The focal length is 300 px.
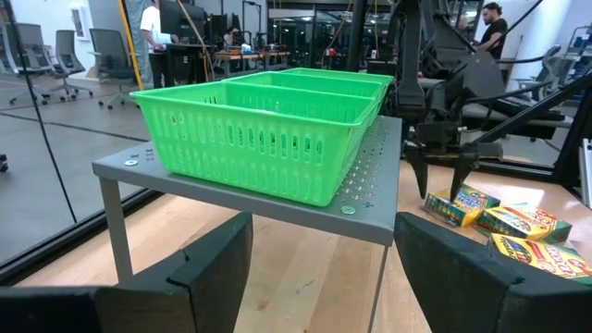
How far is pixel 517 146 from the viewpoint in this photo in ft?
2.855

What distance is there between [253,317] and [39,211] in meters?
2.291

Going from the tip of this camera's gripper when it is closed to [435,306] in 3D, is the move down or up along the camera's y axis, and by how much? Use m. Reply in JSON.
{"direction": "down", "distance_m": 0.019}

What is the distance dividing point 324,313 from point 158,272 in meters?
0.271

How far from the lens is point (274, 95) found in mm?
277

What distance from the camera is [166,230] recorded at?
0.419 metres

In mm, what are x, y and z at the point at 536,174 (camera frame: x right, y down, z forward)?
(539, 11, 669)

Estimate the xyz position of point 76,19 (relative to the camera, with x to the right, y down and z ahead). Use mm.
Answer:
(-3423, -2307, 4561)

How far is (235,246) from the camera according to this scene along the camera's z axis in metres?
0.083

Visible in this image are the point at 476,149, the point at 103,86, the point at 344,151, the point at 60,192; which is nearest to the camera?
the point at 344,151

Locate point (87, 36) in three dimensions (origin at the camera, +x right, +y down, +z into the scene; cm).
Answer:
(-333.3, -210.2, 467.4)

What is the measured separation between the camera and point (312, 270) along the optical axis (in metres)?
0.354

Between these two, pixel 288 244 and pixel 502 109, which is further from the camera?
pixel 502 109

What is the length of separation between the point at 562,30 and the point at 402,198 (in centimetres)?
482.3

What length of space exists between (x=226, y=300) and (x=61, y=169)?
10.175ft

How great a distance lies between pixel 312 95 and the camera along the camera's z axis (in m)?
0.268

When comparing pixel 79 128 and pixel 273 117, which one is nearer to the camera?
pixel 273 117

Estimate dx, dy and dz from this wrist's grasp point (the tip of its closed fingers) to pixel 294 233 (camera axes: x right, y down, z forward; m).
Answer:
(-0.015, 0.071, 0.312)

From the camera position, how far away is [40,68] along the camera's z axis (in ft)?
13.373

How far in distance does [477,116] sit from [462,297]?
45.37 inches

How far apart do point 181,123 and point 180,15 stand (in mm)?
4073

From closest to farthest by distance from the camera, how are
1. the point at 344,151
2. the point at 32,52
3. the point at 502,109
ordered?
the point at 344,151 < the point at 502,109 < the point at 32,52

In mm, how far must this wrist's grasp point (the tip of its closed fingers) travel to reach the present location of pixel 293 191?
74

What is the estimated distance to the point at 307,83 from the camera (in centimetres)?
36.5

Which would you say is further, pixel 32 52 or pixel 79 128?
pixel 32 52

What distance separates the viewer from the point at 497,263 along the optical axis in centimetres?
6.7

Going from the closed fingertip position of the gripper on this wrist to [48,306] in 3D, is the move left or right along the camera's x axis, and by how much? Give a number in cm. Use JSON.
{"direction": "left", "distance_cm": 3.9}
